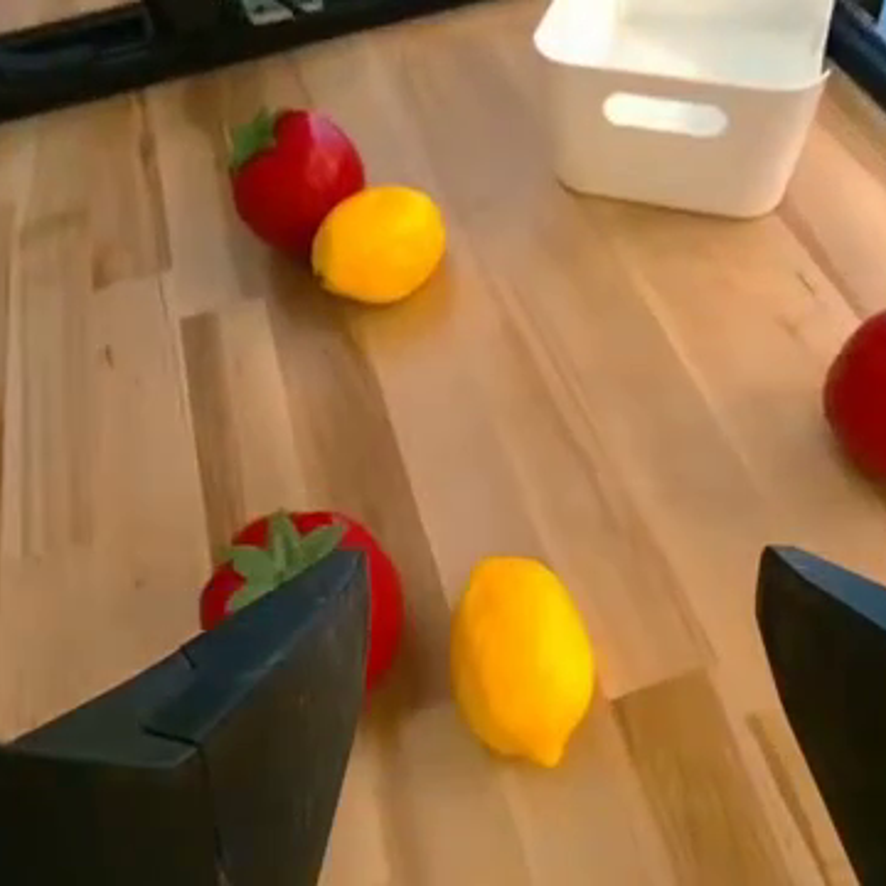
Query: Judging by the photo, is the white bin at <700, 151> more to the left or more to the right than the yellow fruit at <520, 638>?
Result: right
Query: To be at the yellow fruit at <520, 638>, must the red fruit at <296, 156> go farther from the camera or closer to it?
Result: closer
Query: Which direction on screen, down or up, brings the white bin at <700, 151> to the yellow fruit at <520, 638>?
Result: down
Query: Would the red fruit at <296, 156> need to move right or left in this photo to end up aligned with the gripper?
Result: right
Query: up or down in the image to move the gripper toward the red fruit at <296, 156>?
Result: up
